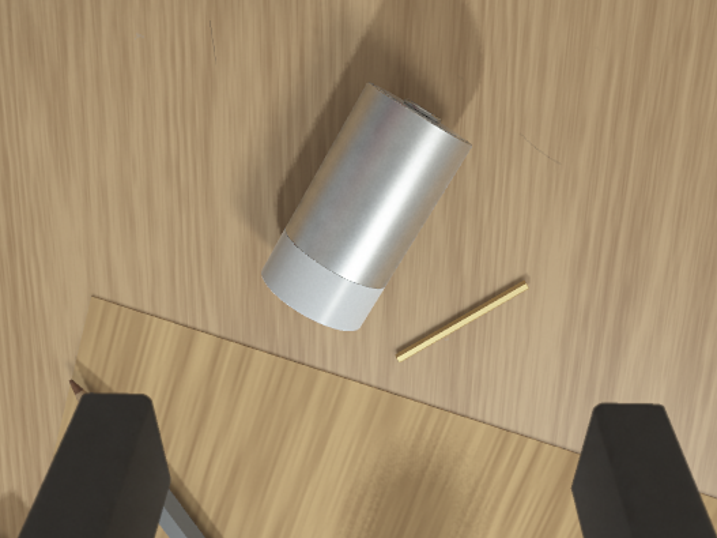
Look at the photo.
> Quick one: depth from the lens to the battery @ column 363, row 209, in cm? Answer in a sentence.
That's 19 cm.
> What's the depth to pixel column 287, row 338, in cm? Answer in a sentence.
That's 24 cm.
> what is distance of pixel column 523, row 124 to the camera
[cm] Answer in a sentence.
The camera is 21 cm from pixel column 523, row 124.
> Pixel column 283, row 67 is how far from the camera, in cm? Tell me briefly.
Looks like 21 cm.
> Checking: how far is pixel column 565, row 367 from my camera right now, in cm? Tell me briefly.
23 cm.
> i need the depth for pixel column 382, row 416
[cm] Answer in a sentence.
It's 24 cm away.
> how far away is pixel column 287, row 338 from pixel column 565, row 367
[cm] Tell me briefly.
Around 9 cm.
